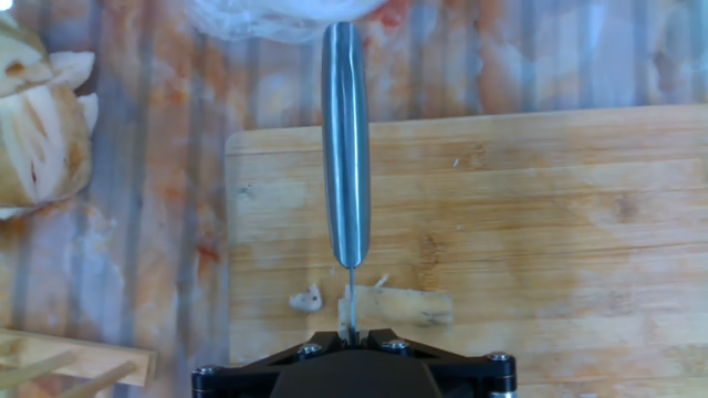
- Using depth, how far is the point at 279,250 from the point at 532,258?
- ~16.8 centimetres
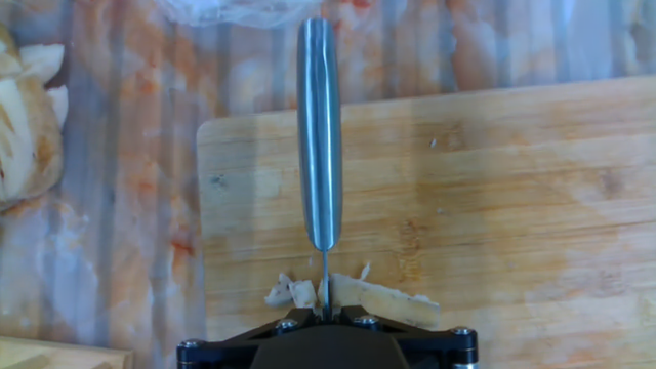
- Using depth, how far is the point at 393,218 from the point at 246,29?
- ~17.3 centimetres
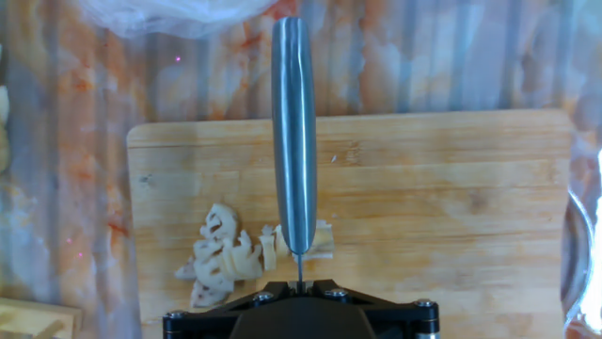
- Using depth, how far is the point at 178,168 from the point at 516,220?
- ~26.5 centimetres
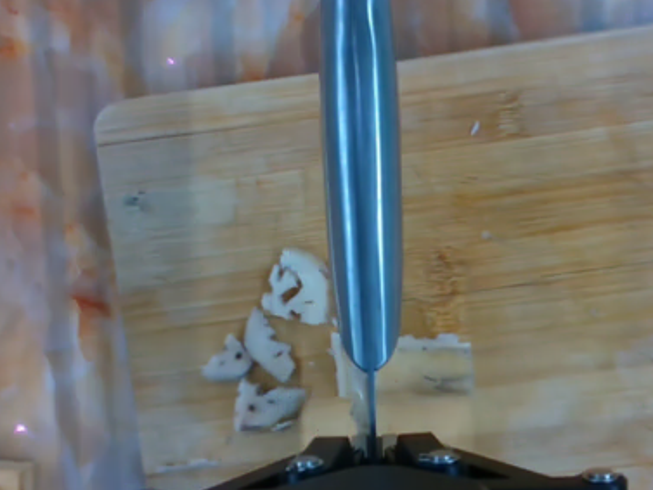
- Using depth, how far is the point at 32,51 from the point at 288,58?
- ~11.3 centimetres
